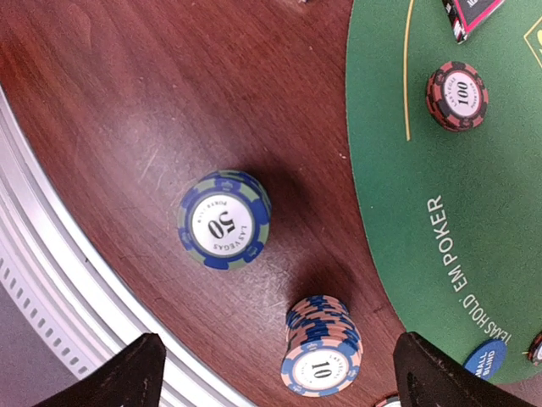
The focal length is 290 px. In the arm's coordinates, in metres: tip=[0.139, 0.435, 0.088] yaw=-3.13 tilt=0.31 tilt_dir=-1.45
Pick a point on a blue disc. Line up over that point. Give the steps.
Blue disc: at (486, 358)
Spot straight below the gripper: (283, 279)
Gap right in the image: about 0.168 m
Gap up in the image: about -0.086 m
Image right, in the arm's axes = (cos(yaw), sin(yaw)) = (cos(-3.13), sin(-3.13)) = (-1.000, -0.012)
Image up, in the arm's axes = (-sin(yaw), cos(yaw)) = (0.012, -1.000)
Move = gap right * image right + gap up * image up = 0.168 * (-1.000, -0.012) + (-0.086) * (0.012, -1.000) = (-0.169, 0.084) m
New position = tip + move = (0.139, 0.435) + (-0.169, 0.084) = (-0.030, 0.519) m
Length of the move = sqrt((-0.169)^2 + 0.084^2) = 0.189 m
Already lined up (within 0.02 m)? 0.189 >= 0.02, so no
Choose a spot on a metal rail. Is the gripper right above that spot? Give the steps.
Metal rail: at (51, 280)
Spot straight below the gripper: (283, 279)
Gap right in the image: about -0.181 m
Gap up in the image: about -0.011 m
Image right, in the arm's axes = (cos(yaw), sin(yaw)) = (cos(-3.13), sin(-3.13)) = (-1.000, -0.012)
Image up, in the arm's axes = (-sin(yaw), cos(yaw)) = (0.012, -1.000)
Move = gap right * image right + gap up * image up = -0.181 * (-1.000, -0.012) + (-0.011) * (0.012, -1.000) = (0.181, 0.013) m
New position = tip + move = (0.139, 0.435) + (0.181, 0.013) = (0.320, 0.448) m
Length of the move = sqrt(0.181^2 + 0.013^2) = 0.181 m
Lined up (within 0.02 m)? 0.181 >= 0.02, so no
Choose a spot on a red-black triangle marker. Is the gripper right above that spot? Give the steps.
Red-black triangle marker: at (470, 12)
Spot straight below the gripper: (283, 279)
Gap right in the image: about 0.124 m
Gap up in the image: about 0.168 m
Image right, in the arm's axes = (cos(yaw), sin(yaw)) = (cos(-3.13), sin(-3.13)) = (-1.000, -0.012)
Image up, in the arm's axes = (-sin(yaw), cos(yaw)) = (0.012, -1.000)
Move = gap right * image right + gap up * image up = 0.124 * (-1.000, -0.012) + 0.168 * (0.012, -1.000) = (-0.122, -0.169) m
New position = tip + move = (0.139, 0.435) + (-0.122, -0.169) = (0.017, 0.266) m
Length of the move = sqrt((-0.122)^2 + (-0.169)^2) = 0.208 m
Lined up (within 0.02 m)? 0.208 >= 0.02, so no
